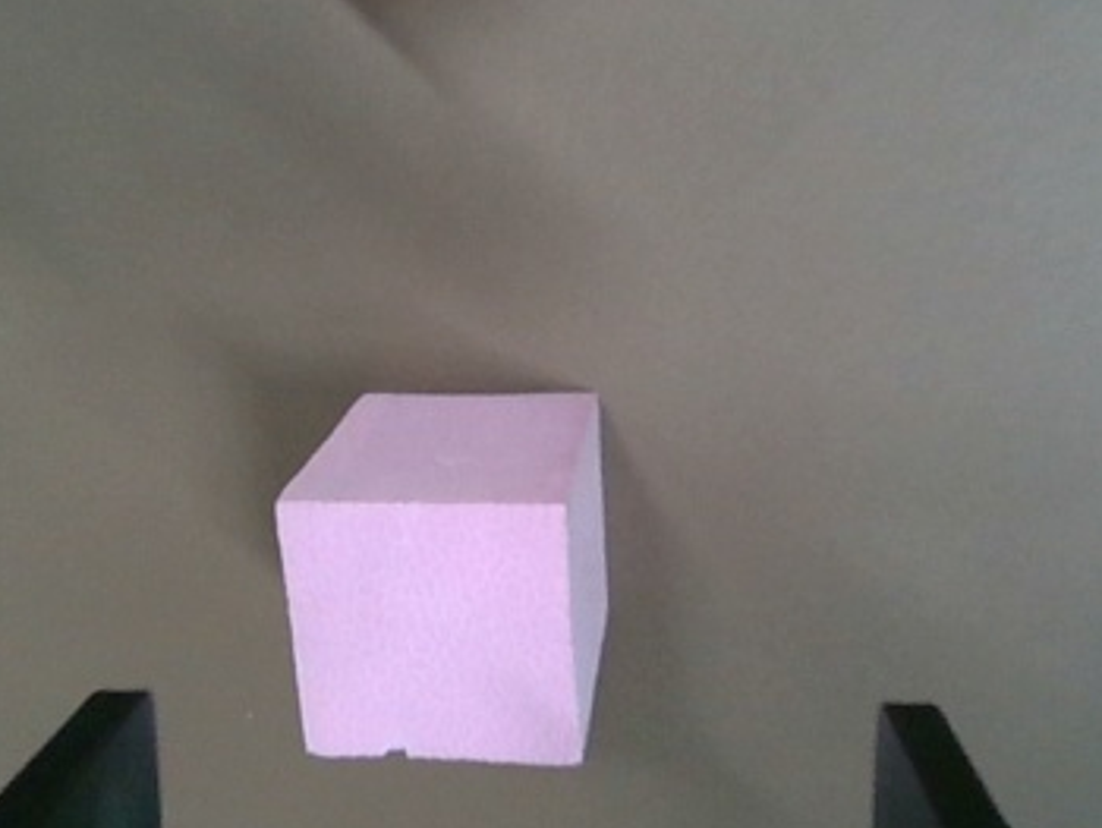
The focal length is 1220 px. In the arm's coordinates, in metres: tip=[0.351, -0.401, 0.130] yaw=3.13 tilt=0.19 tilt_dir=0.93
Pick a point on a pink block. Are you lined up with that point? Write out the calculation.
Pink block: pixel (442, 533)
Going straight down, the gripper lands at: (598, 487)
Error right in the picture ≈ -0.028 m
Error up in the picture ≈ 0.000 m
Picture right, in the arm's axes = (cos(yaw), sin(yaw)) = (cos(3.13), sin(3.13)) = (-1.000, 0.012)
Picture up, in the arm's axes = (-sin(yaw), cos(yaw)) = (-0.012, -1.000)
Move = error right * picture right + error up * picture up = -0.028 * (-1.000, 0.012) + 0.000 * (-0.012, -1.000) = (0.028, 0.000) m
Target = tip + move = (0.351, -0.401) + (0.028, 0.000) = (0.379, -0.401) m
Length of the move = sqrt(0.028^2 + 0.000^2) = 0.028 m
Lined up (within 0.02 m)? 0.028 >= 0.02, so no
